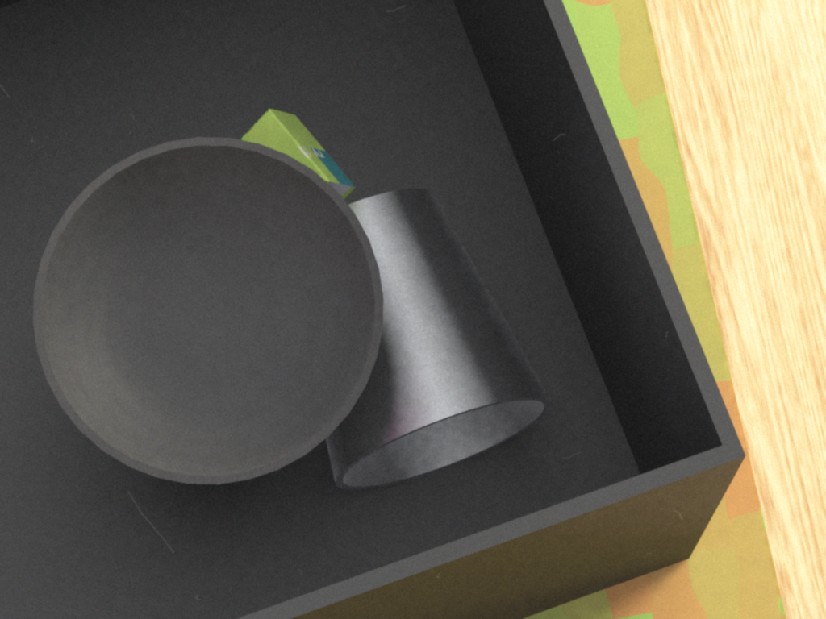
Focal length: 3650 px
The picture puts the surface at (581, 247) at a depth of 1.3 m.
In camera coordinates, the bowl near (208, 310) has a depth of 1.3 m.
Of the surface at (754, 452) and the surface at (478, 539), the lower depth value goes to the surface at (478, 539).
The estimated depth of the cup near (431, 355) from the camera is 1.3 m.
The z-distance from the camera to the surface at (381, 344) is 1.3 m.
